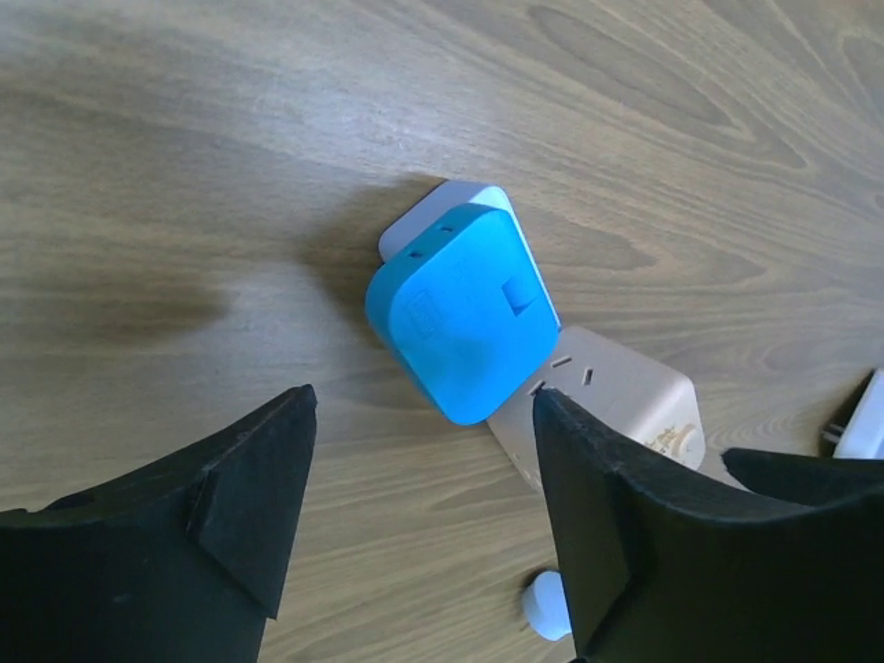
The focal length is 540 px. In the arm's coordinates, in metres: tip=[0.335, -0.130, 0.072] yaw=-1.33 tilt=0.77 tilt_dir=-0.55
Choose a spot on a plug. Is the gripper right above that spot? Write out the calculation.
Plug: pixel (637, 394)
Going straight down, the gripper lands at: (334, 333)
Error right in the image: about 0.077 m
Error up in the image: about -0.016 m
Image right, in the arm's axes = (cos(yaw), sin(yaw)) = (cos(-1.33), sin(-1.33)) = (0.238, -0.971)
Image up, in the arm's axes = (-sin(yaw), cos(yaw)) = (0.971, 0.238)
Move = error right * image right + error up * image up = 0.077 * (0.238, -0.971) + (-0.016) * (0.971, 0.238) = (0.003, -0.079) m
Target = tip + move = (0.335, -0.130) + (0.003, -0.079) = (0.338, -0.209) m
Length of the move = sqrt(0.003^2 + (-0.079)^2) = 0.079 m
Lined up (within 0.02 m)? 0.079 >= 0.02, so no
